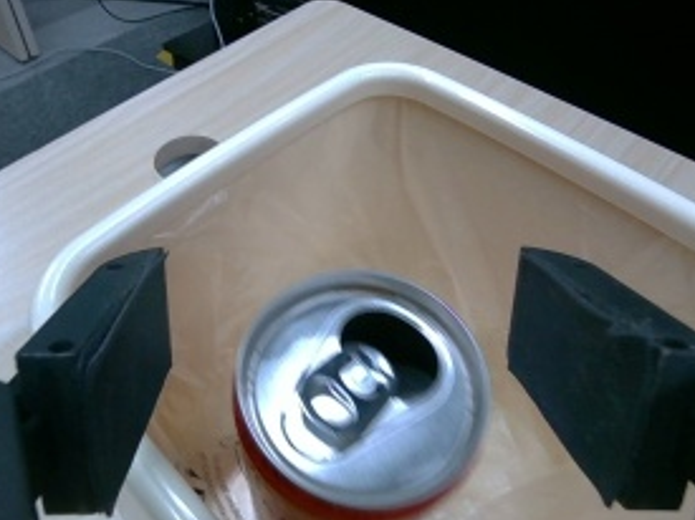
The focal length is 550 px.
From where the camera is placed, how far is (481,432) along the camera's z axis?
0.380 ft

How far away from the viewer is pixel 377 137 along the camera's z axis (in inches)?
8.29

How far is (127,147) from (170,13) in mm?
1553

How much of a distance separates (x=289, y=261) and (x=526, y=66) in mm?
967

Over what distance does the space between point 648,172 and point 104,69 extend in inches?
58.65

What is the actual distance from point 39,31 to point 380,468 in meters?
1.897

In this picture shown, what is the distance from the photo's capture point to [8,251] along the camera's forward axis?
1.011 ft

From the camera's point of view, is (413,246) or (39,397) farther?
(413,246)

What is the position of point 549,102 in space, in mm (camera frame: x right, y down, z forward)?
(159, -126, 446)

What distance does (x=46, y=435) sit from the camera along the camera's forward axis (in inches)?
2.56

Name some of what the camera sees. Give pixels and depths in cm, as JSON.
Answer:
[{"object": "tub", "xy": [574, 165], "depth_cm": 17.6}, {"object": "can", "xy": [360, 420], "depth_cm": 11.2}]

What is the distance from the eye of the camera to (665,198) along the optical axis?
16.6cm

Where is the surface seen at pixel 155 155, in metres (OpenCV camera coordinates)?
(-0.135, -0.074, 0.373)

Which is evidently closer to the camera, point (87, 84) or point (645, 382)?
point (645, 382)

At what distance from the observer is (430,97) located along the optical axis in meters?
0.194

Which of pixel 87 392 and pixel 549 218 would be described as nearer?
pixel 87 392

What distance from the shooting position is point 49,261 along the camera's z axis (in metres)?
0.308

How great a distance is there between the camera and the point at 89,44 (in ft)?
5.104
